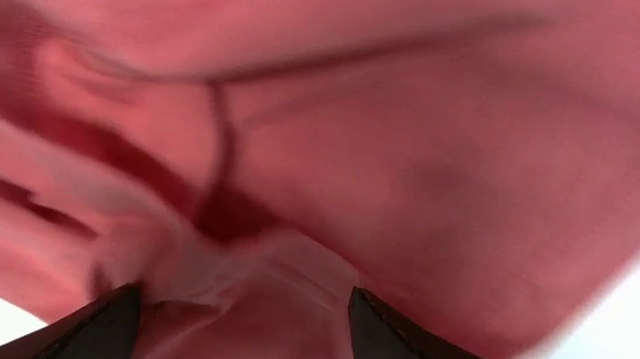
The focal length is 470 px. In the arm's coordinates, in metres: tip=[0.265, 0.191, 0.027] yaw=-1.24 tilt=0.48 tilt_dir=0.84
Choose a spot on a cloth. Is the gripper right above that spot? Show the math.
Cloth: at (252, 137)
Where the gripper would land: (251, 282)
Offset right in the image ≈ 0.000 m
Offset up in the image ≈ 0.050 m
Image right, in the arm's axes = (cos(yaw), sin(yaw)) = (cos(-1.24), sin(-1.24)) = (0.325, -0.946)
Image up, in the arm's axes = (-sin(yaw), cos(yaw)) = (0.946, 0.325)
Move = offset right × image right + offset up × image up = 0.000 × (0.325, -0.946) + 0.050 × (0.946, 0.325) = (0.047, 0.016) m
Target = tip + move = (0.265, 0.191) + (0.047, 0.016) = (0.312, 0.207) m
Distance to move = √(0.047² + 0.016²) = 0.050 m
Lined up (within 0.02 m)? 0.050 ≥ 0.02, so no
